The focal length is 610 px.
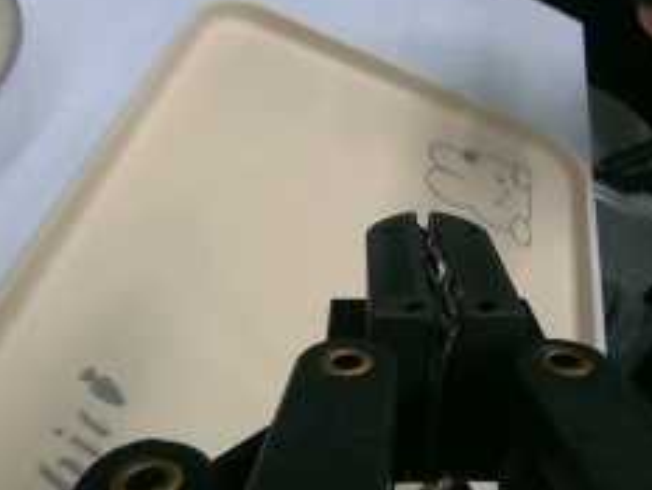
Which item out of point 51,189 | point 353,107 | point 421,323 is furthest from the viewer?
point 353,107

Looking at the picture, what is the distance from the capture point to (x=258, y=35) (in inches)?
14.99

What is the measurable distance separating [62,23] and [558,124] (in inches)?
12.97

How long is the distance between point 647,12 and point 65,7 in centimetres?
33.2

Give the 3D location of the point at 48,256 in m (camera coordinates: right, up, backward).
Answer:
(-0.112, -0.005, -0.254)

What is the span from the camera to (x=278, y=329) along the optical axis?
271mm

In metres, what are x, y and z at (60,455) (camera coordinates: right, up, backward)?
(-0.092, -0.073, -0.217)

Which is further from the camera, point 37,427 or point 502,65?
point 502,65

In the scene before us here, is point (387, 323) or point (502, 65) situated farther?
point (502, 65)

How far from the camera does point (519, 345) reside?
0.261ft

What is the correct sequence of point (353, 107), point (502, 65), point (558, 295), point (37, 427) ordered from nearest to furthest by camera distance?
1. point (37, 427)
2. point (558, 295)
3. point (353, 107)
4. point (502, 65)

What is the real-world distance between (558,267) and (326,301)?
150 millimetres

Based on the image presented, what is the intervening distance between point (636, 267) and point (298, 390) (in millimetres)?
1482

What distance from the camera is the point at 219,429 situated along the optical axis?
9.42 inches

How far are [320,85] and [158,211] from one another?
14.0cm

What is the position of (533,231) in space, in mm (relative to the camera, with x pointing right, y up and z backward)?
(125, 8, -359)

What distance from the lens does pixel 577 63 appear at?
49.4 cm

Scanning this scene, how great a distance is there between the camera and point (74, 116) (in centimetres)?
30.6

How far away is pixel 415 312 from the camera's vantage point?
0.275 ft

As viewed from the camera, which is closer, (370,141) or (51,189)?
(51,189)

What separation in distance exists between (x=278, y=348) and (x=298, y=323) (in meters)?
0.02

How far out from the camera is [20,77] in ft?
1.02

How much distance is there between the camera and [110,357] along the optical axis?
0.795 feet
